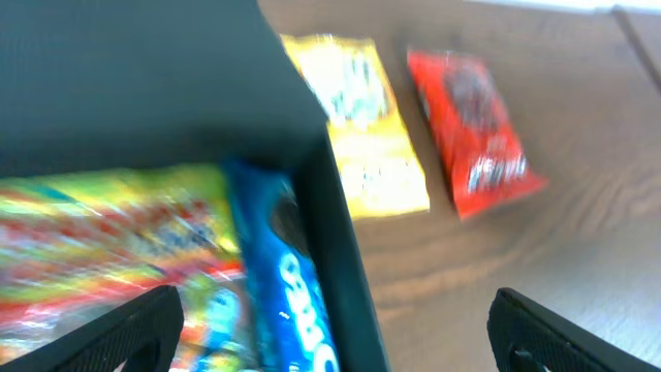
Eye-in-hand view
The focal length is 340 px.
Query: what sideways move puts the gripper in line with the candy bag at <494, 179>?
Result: 160 mm right
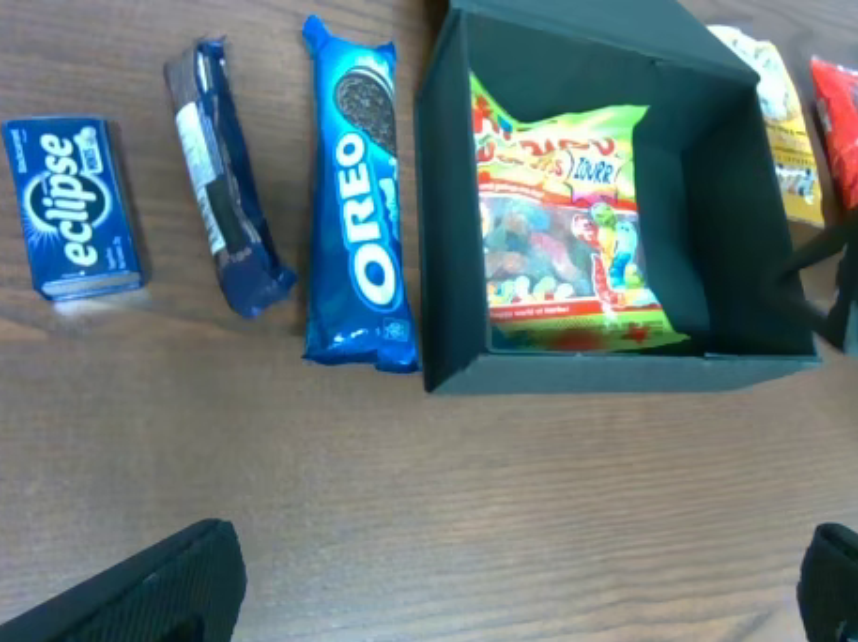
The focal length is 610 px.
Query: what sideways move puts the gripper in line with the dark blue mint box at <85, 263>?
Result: 181 mm left
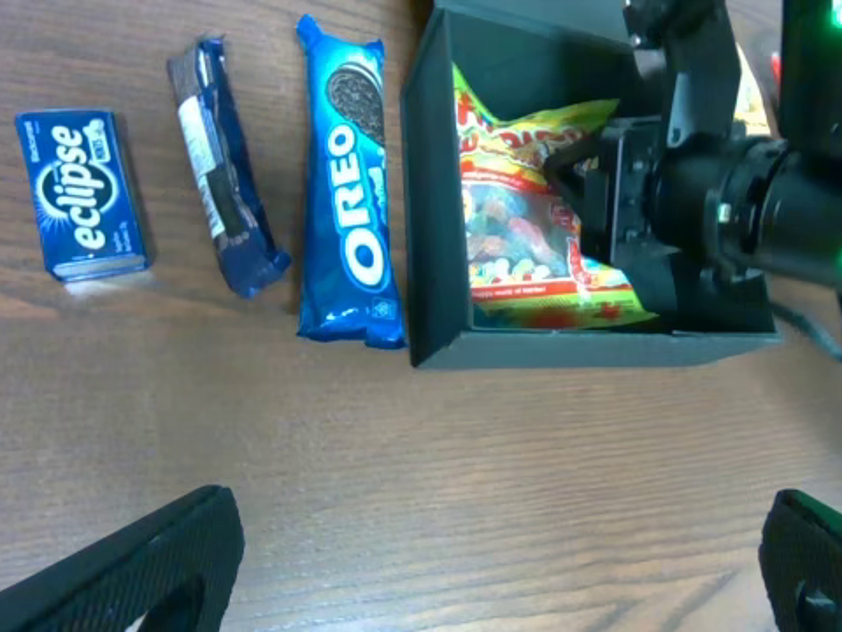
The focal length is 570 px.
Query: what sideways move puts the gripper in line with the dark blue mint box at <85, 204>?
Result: 187 mm left
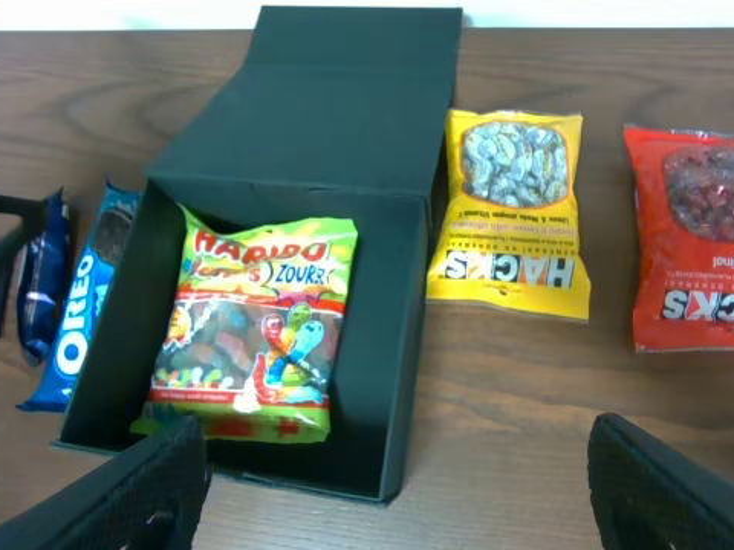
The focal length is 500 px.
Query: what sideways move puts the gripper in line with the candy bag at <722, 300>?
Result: 218 mm right
